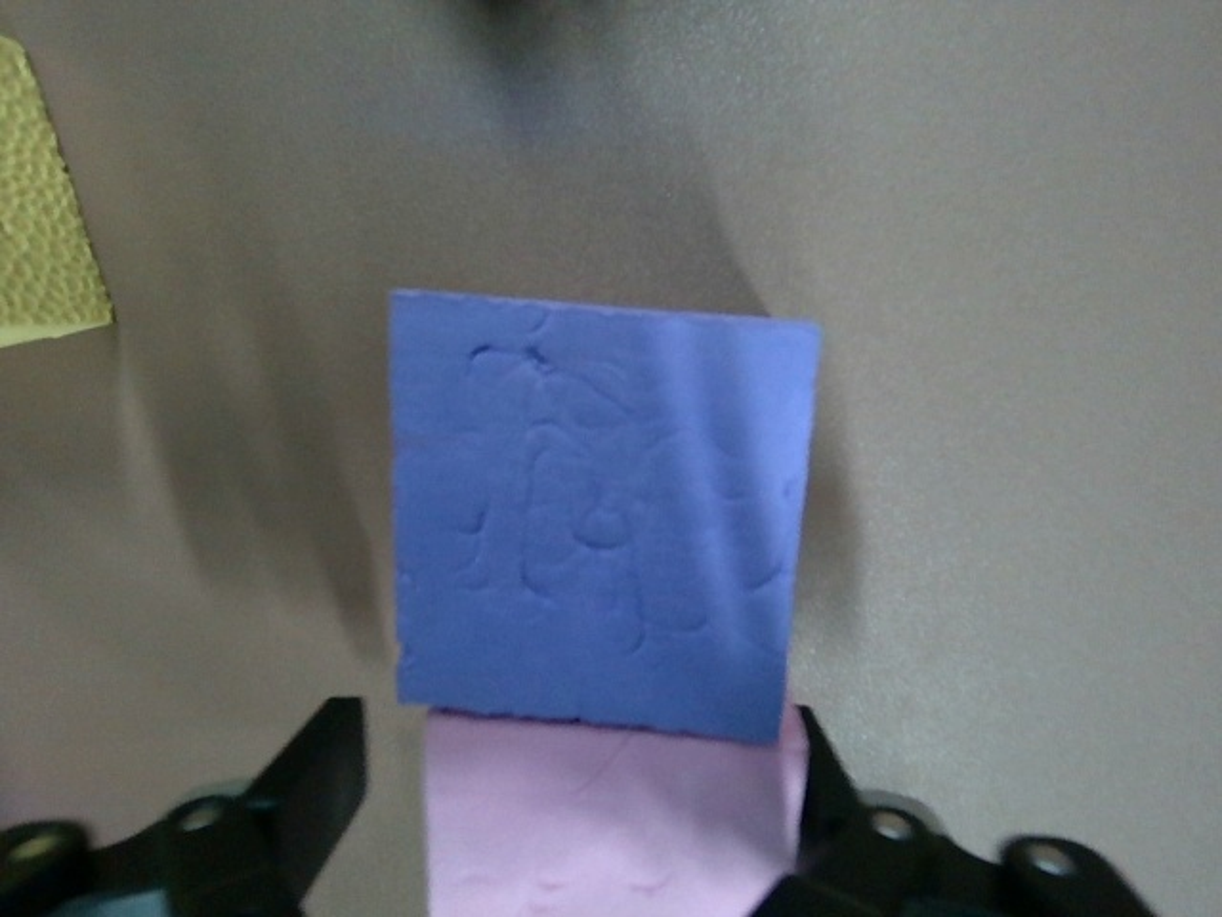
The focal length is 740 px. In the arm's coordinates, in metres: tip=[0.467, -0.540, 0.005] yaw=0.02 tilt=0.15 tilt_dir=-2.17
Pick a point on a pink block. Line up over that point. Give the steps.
Pink block: pixel (575, 820)
Where the gripper would land: (570, 746)
Error right in the picture ≈ 0.008 m
Error up in the picture ≈ 0.017 m (measured in the arm's xy plane; from this camera angle, the point appears below the landing spot)
Picture right, in the arm's axes = (cos(yaw), sin(yaw)) = (cos(0.02), sin(0.02)) = (1.000, 0.020)
Picture up, in the arm's axes = (-sin(yaw), cos(yaw)) = (-0.020, 1.000)
Move = error right * picture right + error up * picture up = 0.008 * (1.000, 0.020) + 0.017 * (-0.020, 1.000) = (0.008, 0.017) m
New position = tip + move = (0.467, -0.540) + (0.008, 0.017) = (0.475, -0.523) m
Length of the move = sqrt(0.008^2 + 0.017^2) = 0.019 m
Lined up to begin with (within 0.02 m)? 0.019 < 0.02, so yes
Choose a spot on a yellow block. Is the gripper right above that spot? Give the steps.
Yellow block: pixel (52, 295)
Where the gripper would land: (570, 746)
Error right in the picture ≈ -0.103 m
Error up in the picture ≈ 0.100 m
Picture right, in the arm's axes = (cos(yaw), sin(yaw)) = (cos(0.02), sin(0.02)) = (1.000, 0.020)
Picture up, in the arm's axes = (-sin(yaw), cos(yaw)) = (-0.020, 1.000)
Move = error right * picture right + error up * picture up = -0.103 * (1.000, 0.020) + 0.100 * (-0.020, 1.000) = (-0.105, 0.098) m
New position = tip + move = (0.467, -0.540) + (-0.105, 0.098) = (0.362, -0.442) m
Length of the move = sqrt((-0.105)^2 + 0.098^2) = 0.144 m
Lined up (within 0.02 m)? 0.144 >= 0.02, so no
